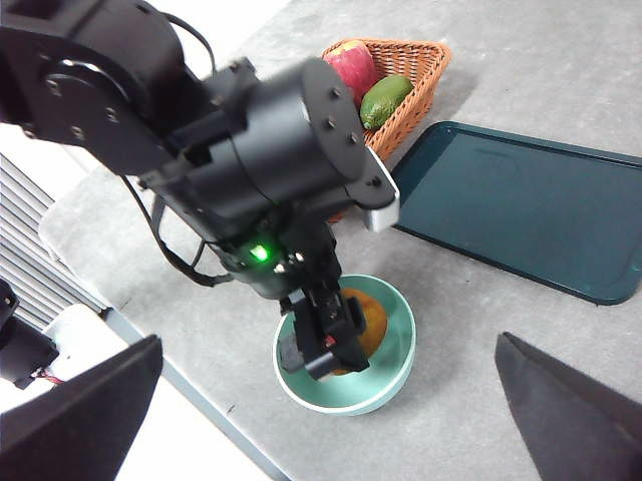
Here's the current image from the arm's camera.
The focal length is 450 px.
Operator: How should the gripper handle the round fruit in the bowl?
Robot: Grip it gently around its sides so that it isn't bruised or squashed.
Operator: Tell me how far into the scene the dark teal tray at (522, 205) sits, measured from the camera.
Robot: 44.5 cm.
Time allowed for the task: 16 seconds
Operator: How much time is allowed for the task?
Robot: The task is allowed 16 seconds.
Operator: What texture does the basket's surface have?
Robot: It has a woven wicker texture.
Operator: Compute the depth of the point at (329, 259) in camera coordinates.
Robot: 30.2 cm.
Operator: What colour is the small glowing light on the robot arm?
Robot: Bright green
Operator: Tell me the distance from the camera to the point at (557, 318).
Robot: 37.1 cm.
